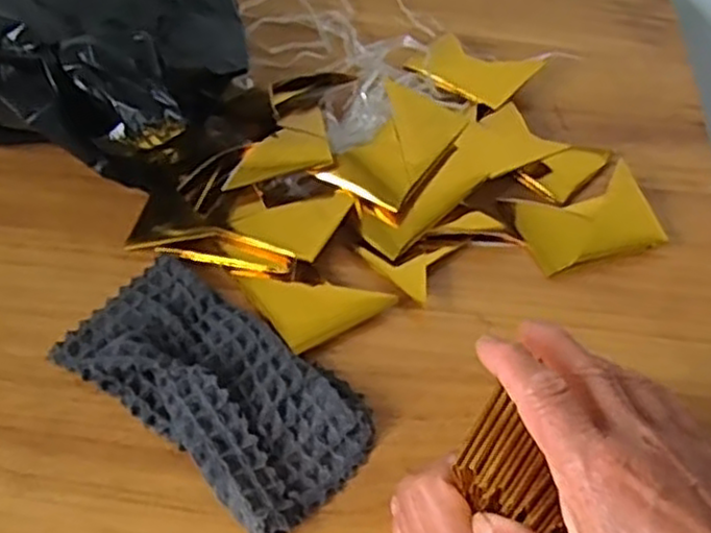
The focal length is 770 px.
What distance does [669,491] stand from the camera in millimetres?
277

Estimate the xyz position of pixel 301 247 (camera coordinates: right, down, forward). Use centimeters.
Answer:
(-3.5, -1.2, 49.3)

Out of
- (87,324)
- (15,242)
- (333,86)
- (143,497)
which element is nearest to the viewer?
(143,497)

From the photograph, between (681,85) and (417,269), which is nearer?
(417,269)

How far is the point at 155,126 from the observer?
1.549 feet

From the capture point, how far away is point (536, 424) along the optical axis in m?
0.302

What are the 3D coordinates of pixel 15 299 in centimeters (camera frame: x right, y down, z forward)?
(-21.8, 2.1, 48.7)

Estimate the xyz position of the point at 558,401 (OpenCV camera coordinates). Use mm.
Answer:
(79, 53, 301)

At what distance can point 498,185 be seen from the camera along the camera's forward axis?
1.824 feet

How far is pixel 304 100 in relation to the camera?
0.612m

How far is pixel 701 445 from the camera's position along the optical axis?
31.3cm

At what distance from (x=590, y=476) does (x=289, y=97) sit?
397 millimetres

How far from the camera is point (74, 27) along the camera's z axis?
0.581m

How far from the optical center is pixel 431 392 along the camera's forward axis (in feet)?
1.492

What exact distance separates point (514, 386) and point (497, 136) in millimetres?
300

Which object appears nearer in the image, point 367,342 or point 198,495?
point 198,495

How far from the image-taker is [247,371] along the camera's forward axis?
1.459 ft

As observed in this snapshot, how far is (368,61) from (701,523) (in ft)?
1.548

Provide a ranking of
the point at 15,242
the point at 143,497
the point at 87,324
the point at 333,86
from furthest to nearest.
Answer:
the point at 333,86 → the point at 15,242 → the point at 87,324 → the point at 143,497

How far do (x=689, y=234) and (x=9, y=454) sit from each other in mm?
465

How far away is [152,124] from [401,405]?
228mm

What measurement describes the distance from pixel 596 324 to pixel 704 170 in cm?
18.1

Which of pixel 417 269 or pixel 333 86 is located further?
pixel 333 86
